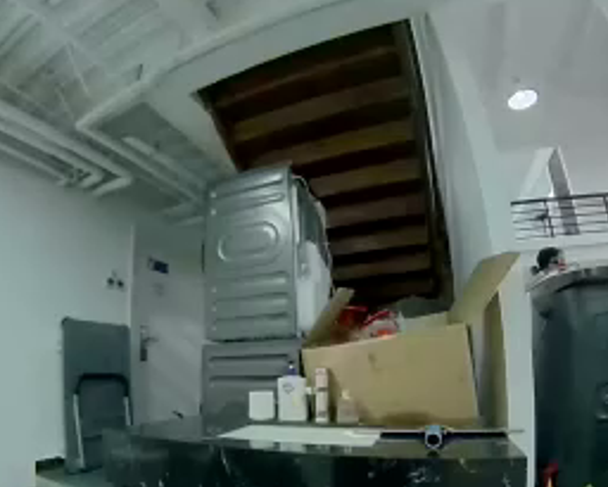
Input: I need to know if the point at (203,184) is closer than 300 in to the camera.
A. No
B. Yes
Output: B
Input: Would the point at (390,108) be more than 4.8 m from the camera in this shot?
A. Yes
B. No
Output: B
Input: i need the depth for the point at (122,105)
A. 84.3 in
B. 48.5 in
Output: A
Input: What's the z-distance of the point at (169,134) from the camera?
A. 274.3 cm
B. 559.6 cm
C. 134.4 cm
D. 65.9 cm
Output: A
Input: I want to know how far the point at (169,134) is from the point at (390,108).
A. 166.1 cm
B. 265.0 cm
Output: A
